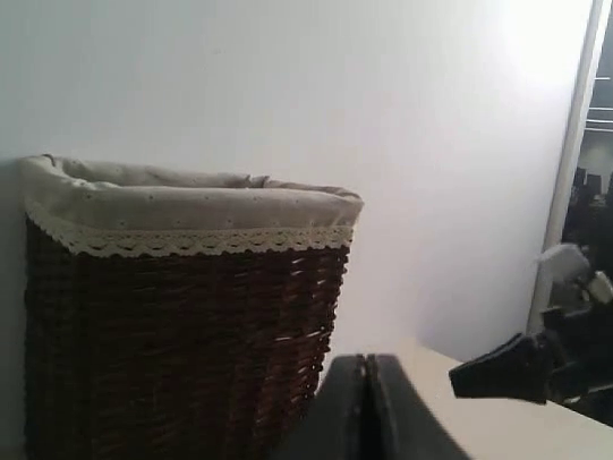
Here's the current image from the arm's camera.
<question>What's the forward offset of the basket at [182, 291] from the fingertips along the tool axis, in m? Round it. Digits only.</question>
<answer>0.38</answer>
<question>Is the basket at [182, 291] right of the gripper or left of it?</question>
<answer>left</answer>
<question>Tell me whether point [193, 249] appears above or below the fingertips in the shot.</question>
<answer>above</answer>
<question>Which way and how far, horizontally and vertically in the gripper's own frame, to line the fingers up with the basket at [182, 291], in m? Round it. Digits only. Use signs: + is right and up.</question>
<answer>(-0.17, -0.15)</answer>
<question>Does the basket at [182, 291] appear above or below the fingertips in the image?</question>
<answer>above</answer>
